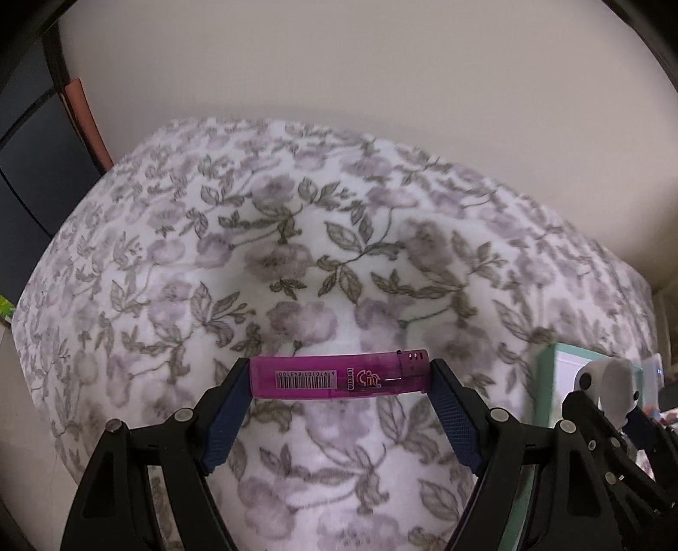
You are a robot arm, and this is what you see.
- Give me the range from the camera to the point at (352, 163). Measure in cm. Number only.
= 36.5
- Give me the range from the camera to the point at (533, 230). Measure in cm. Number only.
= 30.7
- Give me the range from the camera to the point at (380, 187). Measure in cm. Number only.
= 33.7
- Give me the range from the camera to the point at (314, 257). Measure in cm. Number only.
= 27.9
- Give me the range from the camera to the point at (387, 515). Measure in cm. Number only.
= 14.7
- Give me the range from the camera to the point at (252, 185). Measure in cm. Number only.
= 34.4
